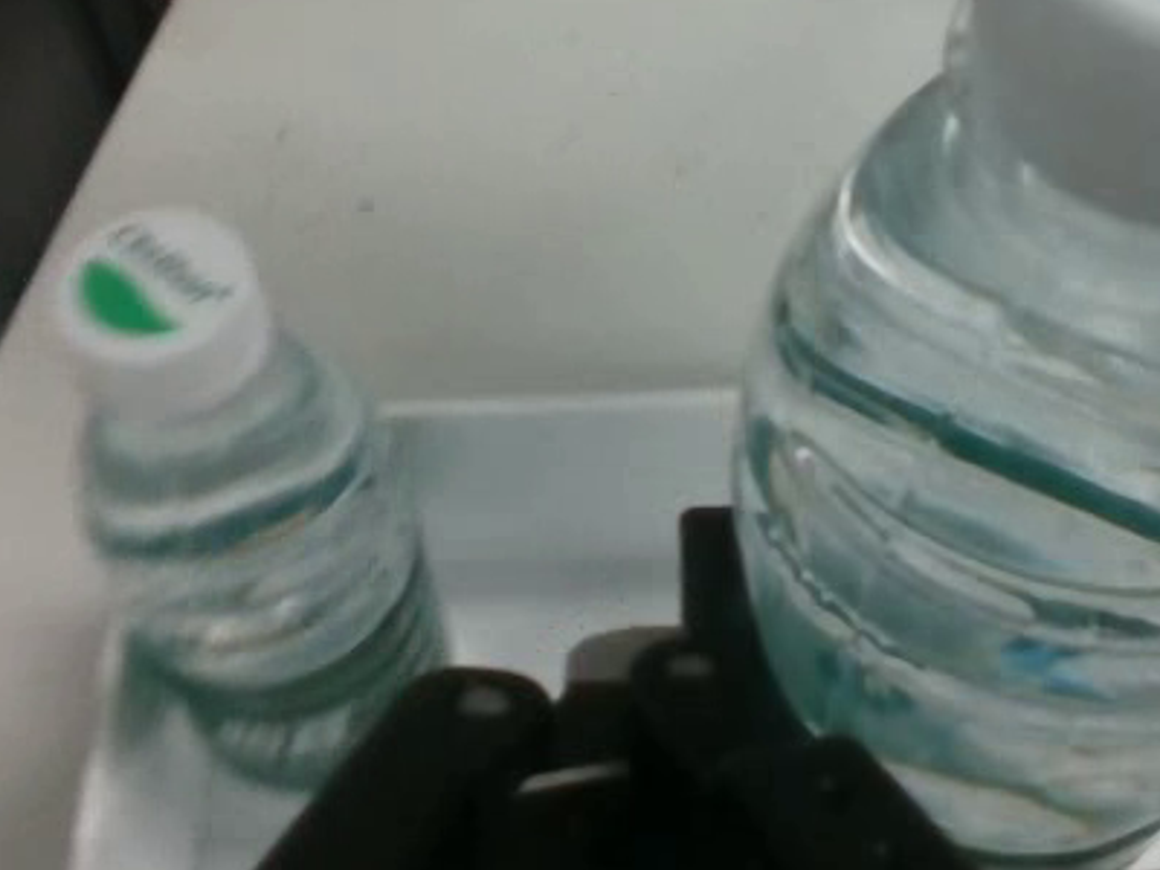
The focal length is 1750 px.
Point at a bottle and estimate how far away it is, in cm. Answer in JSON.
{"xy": [247, 514], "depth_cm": 31.6}
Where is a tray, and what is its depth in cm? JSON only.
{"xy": [555, 497], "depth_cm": 43.9}
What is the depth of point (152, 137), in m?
0.540
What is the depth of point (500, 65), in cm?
55.7
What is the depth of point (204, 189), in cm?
52.8
